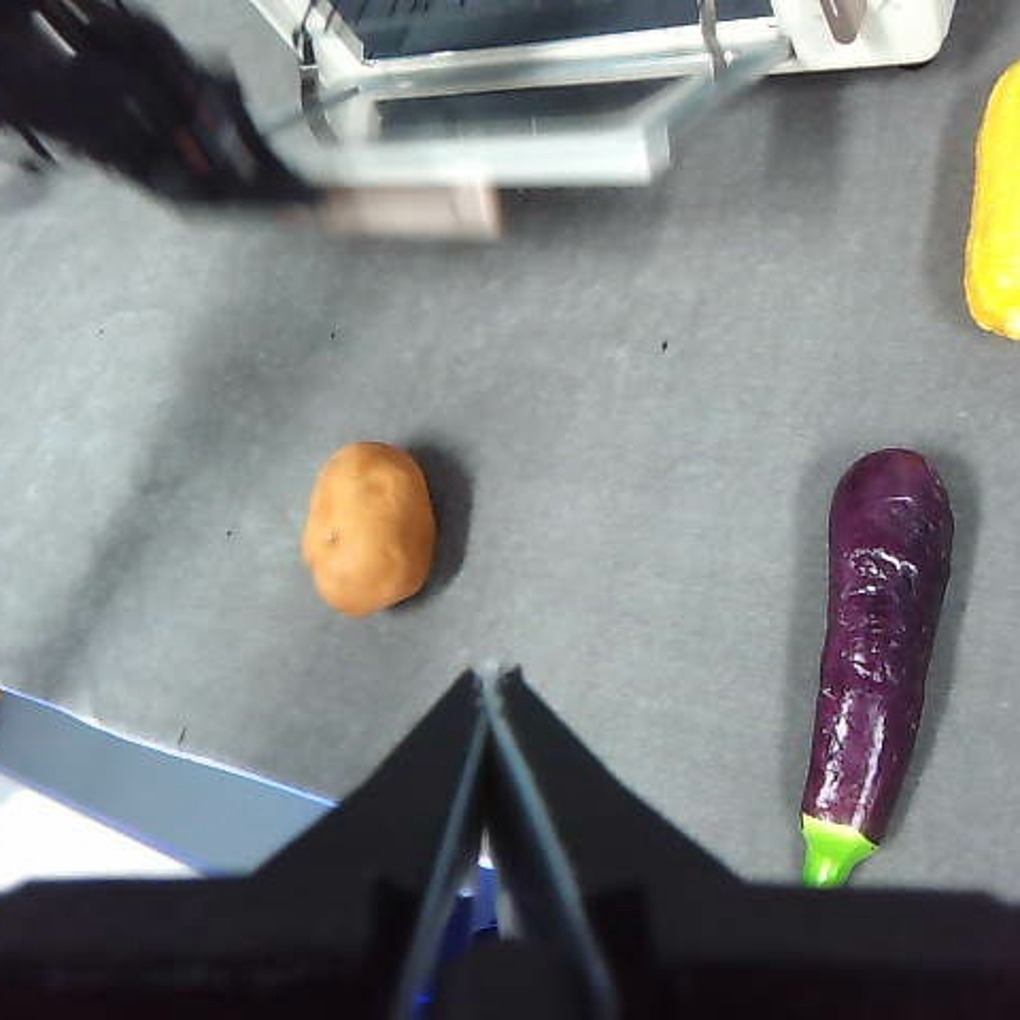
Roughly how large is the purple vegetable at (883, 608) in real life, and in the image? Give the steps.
Physical span ≈ 15.3 cm
Opposite edges: (858, 861), (899, 449)
Apparent span = √((899 - 858)² + (861 - 449)²) = 414 px
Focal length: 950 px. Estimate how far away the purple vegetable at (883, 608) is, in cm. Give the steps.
Depth = focal length · physical span / apparent span = 950 · 15.3 / 414 = 35.1 cm
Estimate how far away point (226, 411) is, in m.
0.607
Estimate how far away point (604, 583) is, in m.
0.445
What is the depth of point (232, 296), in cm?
64.4
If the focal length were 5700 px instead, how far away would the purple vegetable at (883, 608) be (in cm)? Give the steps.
Depth = focal length · physical span / apparent span = 5700 · 15.3 / 414 = 210.7 cm
